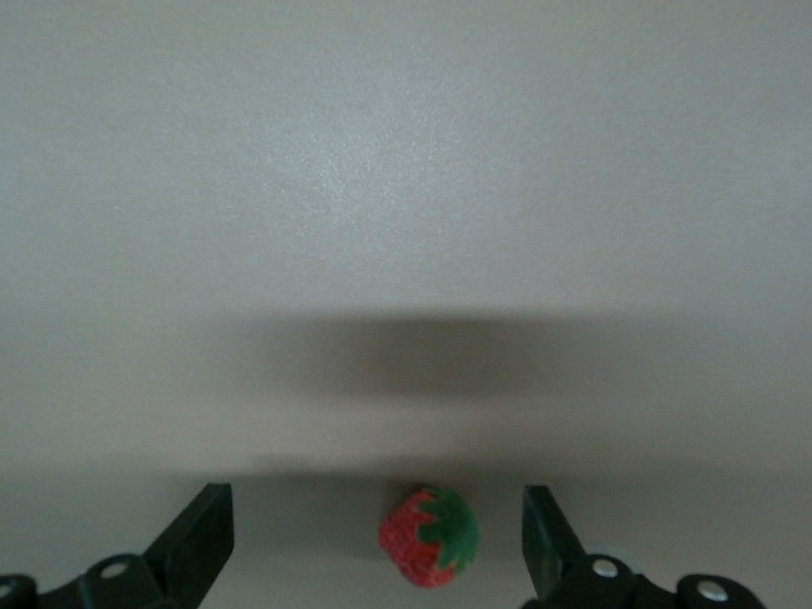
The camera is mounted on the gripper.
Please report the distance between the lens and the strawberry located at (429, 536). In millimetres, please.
169 millimetres
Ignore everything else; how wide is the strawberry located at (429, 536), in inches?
1.3 inches
